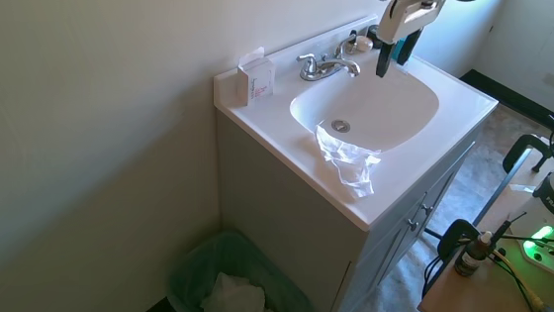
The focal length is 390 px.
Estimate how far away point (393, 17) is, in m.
0.684
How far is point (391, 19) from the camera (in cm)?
68.7
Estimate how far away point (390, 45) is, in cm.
75.1
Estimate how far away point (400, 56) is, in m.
0.865
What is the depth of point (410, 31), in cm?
74.9
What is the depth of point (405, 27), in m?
0.719
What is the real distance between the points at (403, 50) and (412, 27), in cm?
11.0
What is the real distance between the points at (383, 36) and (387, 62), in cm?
8.4
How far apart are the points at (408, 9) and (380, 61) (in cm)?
13.5
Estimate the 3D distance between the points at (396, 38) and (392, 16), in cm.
4.6
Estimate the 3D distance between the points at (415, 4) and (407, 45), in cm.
15.0
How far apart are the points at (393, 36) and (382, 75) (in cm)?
12.2
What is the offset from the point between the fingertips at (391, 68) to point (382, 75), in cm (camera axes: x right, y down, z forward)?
-2.6, 2.0, -3.6
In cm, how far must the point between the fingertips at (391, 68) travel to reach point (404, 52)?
4.9
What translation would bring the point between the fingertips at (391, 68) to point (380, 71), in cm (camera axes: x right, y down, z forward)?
-3.0, 1.2, -3.8
